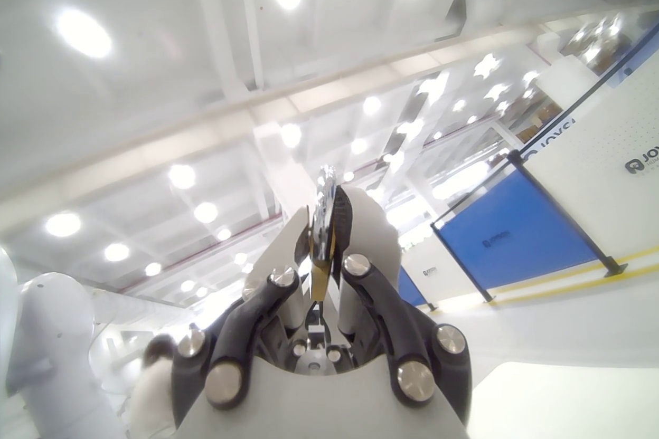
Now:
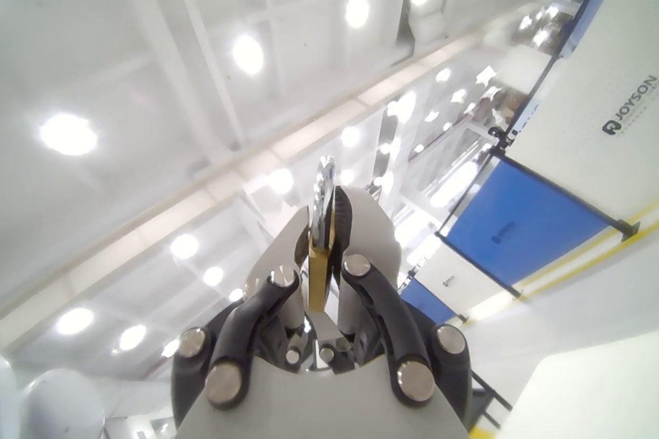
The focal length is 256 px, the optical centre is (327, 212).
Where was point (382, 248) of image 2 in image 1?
moved
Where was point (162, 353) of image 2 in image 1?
[144, 271]
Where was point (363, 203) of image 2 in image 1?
moved
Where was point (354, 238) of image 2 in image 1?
moved
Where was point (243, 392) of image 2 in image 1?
on the gripper
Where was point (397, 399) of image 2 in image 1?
on the gripper
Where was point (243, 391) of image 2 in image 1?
on the gripper
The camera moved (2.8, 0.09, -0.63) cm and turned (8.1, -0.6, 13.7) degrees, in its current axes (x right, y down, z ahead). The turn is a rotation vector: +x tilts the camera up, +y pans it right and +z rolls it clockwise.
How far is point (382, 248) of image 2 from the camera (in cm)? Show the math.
Same point in image 1: it moved, so can't triangulate
Estimated depth ≈ 10.5 cm
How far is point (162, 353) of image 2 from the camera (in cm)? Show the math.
Same point in image 1: (144, 271)
Lens distortion: small
Corrected for the turn = (144, 271) rotated by (-8.1, 0.6, -13.7) degrees = (162, 354)
Disparity in y = 354 - 353 = 1 px, too small to triangulate
Estimated depth ≈ 491.5 cm
